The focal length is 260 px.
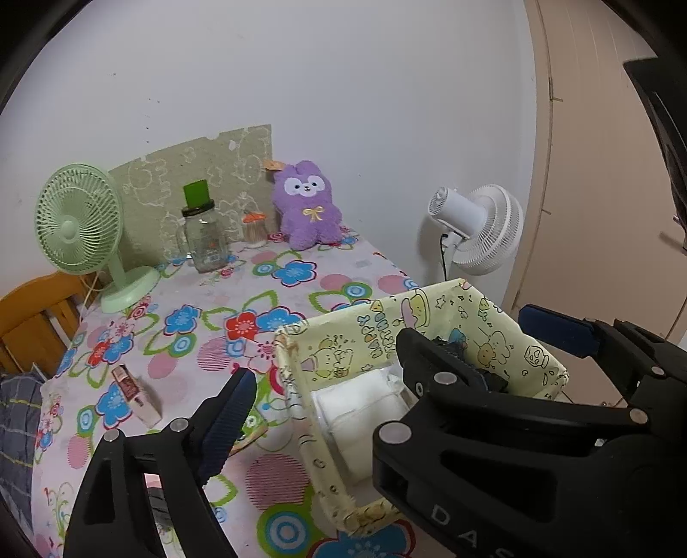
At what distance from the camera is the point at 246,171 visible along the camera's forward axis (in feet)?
1.786

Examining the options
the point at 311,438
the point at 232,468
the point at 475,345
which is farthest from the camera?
the point at 475,345

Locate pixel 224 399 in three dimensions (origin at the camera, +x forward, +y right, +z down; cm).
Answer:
(8.6, -4.5, 3.7)

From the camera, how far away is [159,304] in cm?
41.2

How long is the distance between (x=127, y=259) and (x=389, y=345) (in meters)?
0.682

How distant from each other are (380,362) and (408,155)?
25.76 inches

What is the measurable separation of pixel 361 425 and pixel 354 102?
69.4 cm

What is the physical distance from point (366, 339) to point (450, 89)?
83.3cm

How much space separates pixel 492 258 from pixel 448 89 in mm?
547

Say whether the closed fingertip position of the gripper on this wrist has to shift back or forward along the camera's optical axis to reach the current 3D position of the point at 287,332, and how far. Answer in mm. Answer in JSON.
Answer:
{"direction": "forward", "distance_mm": 72}

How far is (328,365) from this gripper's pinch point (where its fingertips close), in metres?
0.112

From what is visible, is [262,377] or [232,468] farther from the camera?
[262,377]

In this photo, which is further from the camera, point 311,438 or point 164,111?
point 164,111

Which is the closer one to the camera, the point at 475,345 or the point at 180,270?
the point at 475,345

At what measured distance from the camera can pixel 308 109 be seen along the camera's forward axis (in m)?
0.513

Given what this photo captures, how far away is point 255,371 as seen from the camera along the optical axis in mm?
291

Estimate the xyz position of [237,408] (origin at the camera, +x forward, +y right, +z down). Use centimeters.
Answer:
(9.1, -4.3, 4.3)

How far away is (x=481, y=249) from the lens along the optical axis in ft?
2.109

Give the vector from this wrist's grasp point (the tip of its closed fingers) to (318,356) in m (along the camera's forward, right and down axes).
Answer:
(0.098, -0.024, 0.015)

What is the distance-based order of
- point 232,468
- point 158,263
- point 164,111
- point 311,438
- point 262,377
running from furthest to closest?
point 158,263 > point 164,111 > point 262,377 > point 232,468 > point 311,438

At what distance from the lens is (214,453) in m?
0.069

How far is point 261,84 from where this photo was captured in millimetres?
434

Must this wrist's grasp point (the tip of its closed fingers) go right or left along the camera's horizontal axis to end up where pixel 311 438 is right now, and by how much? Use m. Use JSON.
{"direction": "left", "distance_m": 0.019}

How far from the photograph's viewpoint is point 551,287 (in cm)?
90.2

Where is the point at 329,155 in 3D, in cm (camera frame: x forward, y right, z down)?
(60.0, -4.4, -36.7)

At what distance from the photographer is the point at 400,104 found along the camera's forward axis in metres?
0.577

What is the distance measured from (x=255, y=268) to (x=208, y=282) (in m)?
0.100
